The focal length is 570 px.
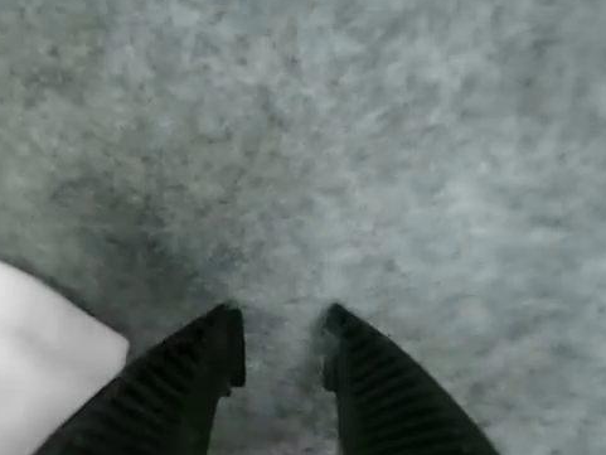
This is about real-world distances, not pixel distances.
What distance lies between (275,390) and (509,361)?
5.1 cm

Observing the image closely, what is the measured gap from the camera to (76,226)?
0.109 metres

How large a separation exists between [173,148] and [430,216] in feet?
0.159

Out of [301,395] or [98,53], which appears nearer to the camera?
[98,53]

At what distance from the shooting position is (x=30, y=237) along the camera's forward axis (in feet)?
0.362

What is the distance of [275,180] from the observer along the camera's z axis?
0.105 meters

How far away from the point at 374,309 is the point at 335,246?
0.056ft

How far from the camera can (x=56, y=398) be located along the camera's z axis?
108 mm

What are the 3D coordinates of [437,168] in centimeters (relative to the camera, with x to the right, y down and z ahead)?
(2.4, -1.0, 10.3)

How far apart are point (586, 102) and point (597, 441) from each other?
0.082 meters

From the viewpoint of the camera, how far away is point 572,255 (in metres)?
0.111

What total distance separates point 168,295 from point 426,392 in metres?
0.055

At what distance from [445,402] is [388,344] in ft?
0.052

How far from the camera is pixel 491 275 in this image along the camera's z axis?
113 millimetres

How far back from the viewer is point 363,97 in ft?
0.320

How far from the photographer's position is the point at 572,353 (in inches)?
4.79

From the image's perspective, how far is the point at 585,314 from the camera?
11.7 cm

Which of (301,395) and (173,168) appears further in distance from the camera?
(301,395)

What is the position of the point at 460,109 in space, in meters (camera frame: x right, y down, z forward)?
(0.026, -0.020, 0.098)

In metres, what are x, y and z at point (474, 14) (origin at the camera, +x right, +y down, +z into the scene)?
(0.026, -0.033, 0.091)
